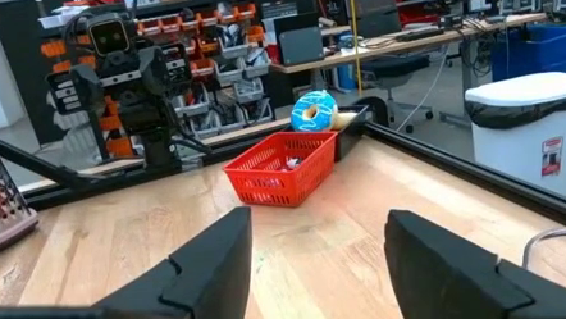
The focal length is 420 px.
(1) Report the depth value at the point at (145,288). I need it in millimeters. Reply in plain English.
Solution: The distance between the lens and the point at (145,288) is 64 millimeters.
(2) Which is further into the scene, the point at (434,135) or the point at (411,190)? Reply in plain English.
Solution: Checking the point at (434,135) against the point at (411,190), the farther from the camera turns out to be the point at (434,135).
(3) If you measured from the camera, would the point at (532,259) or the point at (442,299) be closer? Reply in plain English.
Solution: Weighing the point at (532,259) against the point at (442,299) for camera distance, the nearer is the point at (442,299).
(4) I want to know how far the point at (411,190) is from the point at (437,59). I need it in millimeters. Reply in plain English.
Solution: As the crow flies, the point at (411,190) to the point at (437,59) is 3445 millimeters.
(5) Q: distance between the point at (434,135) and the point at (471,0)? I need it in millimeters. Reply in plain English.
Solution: The straight-line distance between the point at (434,135) and the point at (471,0) is 1074 millimeters.
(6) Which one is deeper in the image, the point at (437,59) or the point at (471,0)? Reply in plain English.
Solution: In this photo, of the point at (471,0) and the point at (437,59), the more distant one is the point at (437,59).
